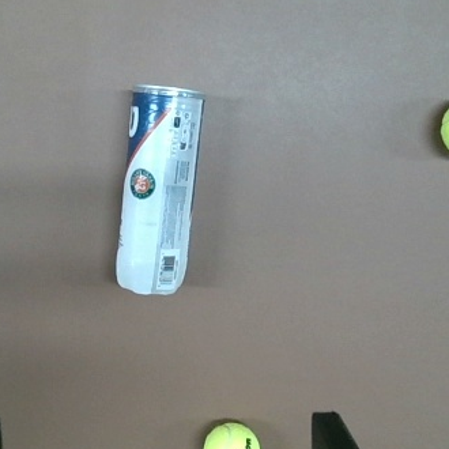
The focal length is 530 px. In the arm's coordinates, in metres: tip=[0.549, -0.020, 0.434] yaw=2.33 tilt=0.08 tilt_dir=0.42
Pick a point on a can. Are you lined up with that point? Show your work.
Can: at (166, 112)
Spot straight below the gripper: (188, 215)
Gap right in the image ~ -0.018 m
Gap up in the image ~ 0.106 m
Image right, in the arm's axes = (cos(yaw), sin(yaw)) = (cos(2.33), sin(2.33)) = (-0.688, 0.725)
Image up, in the arm's axes = (-sin(yaw), cos(yaw)) = (-0.725, -0.688)
Move = gap right * image right + gap up * image up = -0.018 * (-0.688, 0.725) + 0.106 * (-0.725, -0.688) = (-0.064, -0.086) m
New position = tip + move = (0.549, -0.020) + (-0.064, -0.086) = (0.485, -0.106) m
Length of the move = sqrt((-0.064)**2 + (-0.086)**2) = 0.107 m
Lined up (within 0.02 m)? 0.107 >= 0.02, so no
